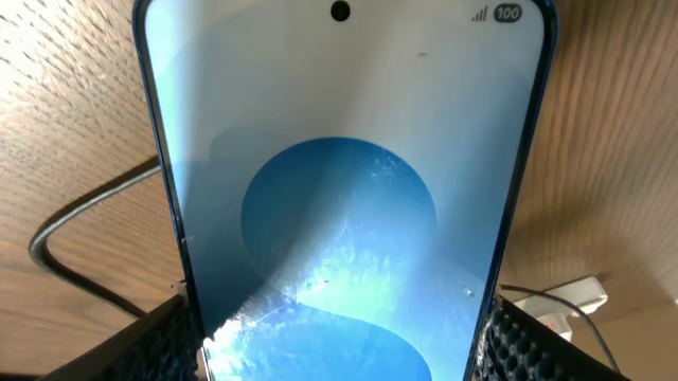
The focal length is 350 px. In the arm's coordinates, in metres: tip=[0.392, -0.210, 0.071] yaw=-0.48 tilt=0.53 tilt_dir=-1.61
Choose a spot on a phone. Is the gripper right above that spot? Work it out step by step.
Phone: at (344, 110)
Where the gripper would land: (338, 312)
Offset right in the image: about 0.006 m
Offset up in the image: about 0.054 m
Image right, in the arm's axes = (cos(yaw), sin(yaw)) = (cos(-0.48), sin(-0.48)) = (0.887, -0.462)
Image up, in the arm's axes = (-sin(yaw), cos(yaw)) = (0.462, 0.887)
Move = offset right * image right + offset up * image up = 0.006 * (0.887, -0.462) + 0.054 * (0.462, 0.887) = (0.030, 0.045) m
New position = tip + move = (0.392, -0.210) + (0.030, 0.045) = (0.422, -0.165) m
Distance to move = sqrt(0.030^2 + 0.045^2) = 0.054 m
Lined up (within 0.02 m)? 0.054 >= 0.02, so no
